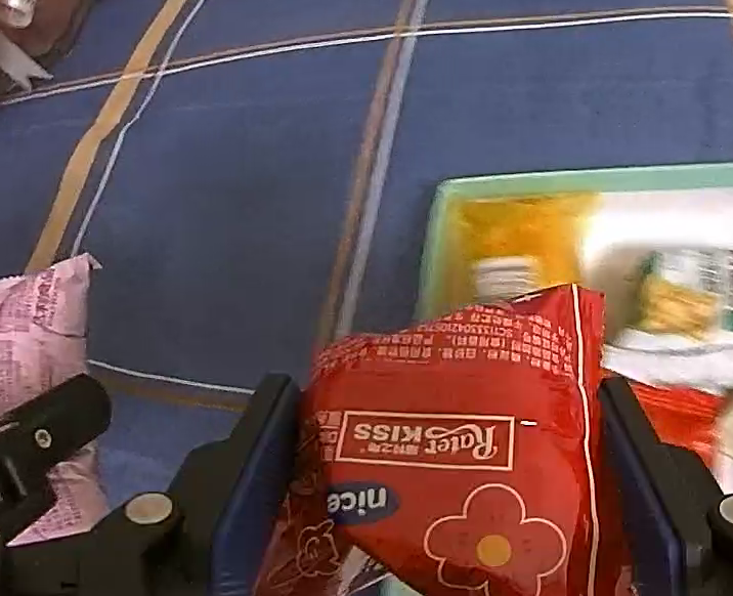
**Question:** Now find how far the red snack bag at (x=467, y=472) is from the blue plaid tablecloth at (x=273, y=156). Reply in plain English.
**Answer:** It comes to 28.3 cm.

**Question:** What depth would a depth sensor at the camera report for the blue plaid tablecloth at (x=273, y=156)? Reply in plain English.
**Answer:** It's roughly 34.8 cm from the lens.

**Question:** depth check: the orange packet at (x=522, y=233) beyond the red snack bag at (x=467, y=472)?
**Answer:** Yes

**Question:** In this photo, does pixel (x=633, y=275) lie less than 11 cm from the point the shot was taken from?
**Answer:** No

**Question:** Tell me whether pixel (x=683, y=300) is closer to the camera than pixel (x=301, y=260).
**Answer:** Yes

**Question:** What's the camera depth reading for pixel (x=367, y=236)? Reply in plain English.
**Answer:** Roughly 30.3 cm from the viewpoint.

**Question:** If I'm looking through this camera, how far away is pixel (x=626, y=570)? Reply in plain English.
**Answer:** Around 8.6 cm.

